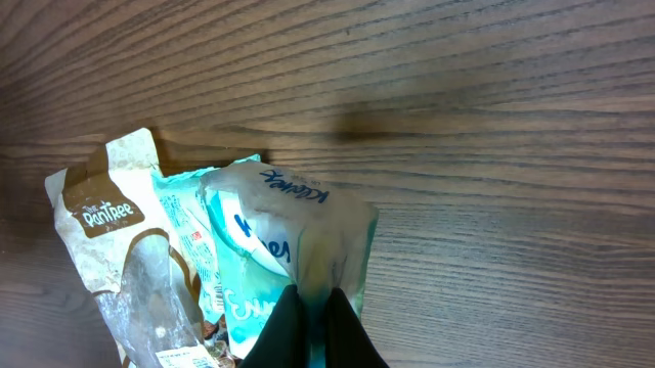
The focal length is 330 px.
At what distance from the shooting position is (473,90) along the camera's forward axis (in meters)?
0.16

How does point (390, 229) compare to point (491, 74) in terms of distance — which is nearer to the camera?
point (491, 74)

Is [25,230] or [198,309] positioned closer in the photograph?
[198,309]

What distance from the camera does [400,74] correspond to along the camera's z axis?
16.6cm

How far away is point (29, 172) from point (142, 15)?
0.695 feet

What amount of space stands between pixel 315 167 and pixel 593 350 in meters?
0.18

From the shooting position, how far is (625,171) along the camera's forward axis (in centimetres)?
14.8

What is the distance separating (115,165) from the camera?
23.8 cm

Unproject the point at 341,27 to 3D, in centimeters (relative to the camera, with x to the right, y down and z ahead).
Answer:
(0.9, -7.9, 16.8)

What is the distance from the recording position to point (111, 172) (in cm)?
23.8

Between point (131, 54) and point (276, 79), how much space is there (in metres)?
0.11

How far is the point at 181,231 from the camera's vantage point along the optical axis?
0.697 ft

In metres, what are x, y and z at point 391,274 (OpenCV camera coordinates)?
(0.042, 0.058, 0.209)

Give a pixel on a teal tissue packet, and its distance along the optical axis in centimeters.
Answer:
(297, 245), 8.6 centimeters

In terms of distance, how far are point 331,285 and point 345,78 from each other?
0.402 ft

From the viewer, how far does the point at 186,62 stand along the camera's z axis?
0.678 feet

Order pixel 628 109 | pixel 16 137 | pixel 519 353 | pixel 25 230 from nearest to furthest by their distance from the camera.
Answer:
pixel 628 109 → pixel 519 353 → pixel 16 137 → pixel 25 230

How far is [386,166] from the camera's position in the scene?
0.19m
